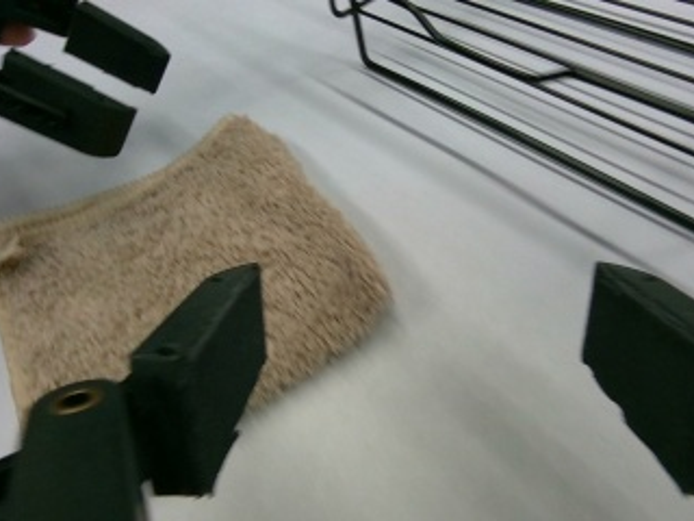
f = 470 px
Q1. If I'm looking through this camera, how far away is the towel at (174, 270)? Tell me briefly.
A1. Depth: 7.3 inches.

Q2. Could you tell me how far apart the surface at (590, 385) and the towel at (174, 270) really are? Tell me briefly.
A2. ~6.0 inches

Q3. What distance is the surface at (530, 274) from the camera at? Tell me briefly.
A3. 6.8 inches.

